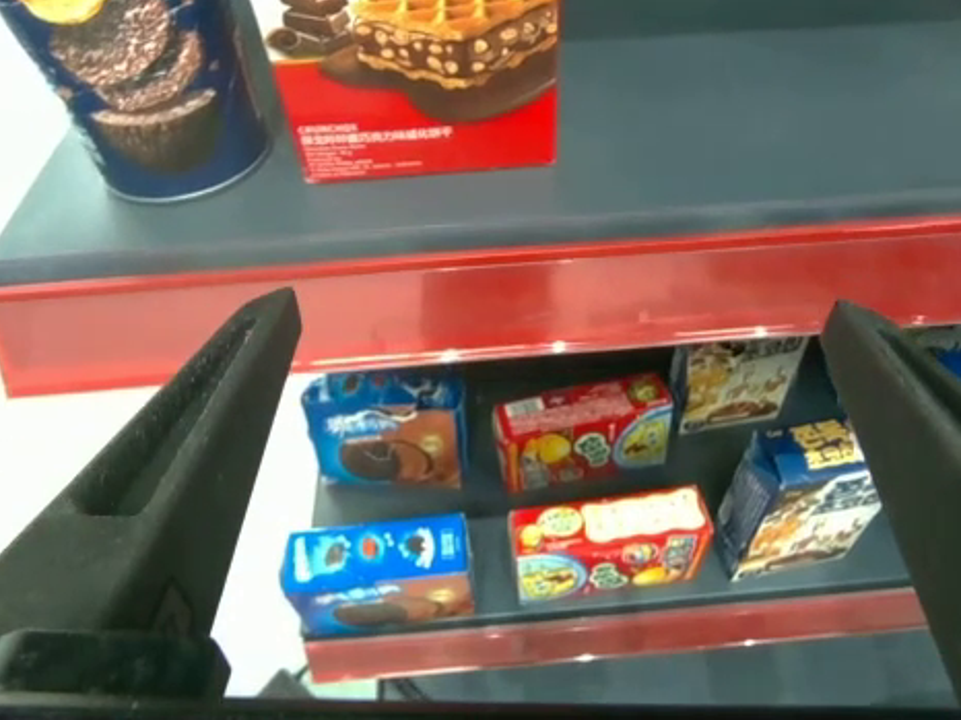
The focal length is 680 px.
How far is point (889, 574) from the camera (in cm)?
52.1
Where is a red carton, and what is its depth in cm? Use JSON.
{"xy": [582, 432], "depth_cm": 53.3}
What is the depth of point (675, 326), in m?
0.241
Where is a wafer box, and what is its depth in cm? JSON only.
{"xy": [413, 58], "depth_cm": 21.4}
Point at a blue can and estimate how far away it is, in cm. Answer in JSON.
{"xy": [128, 38], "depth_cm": 20.3}
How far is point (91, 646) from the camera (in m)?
0.064
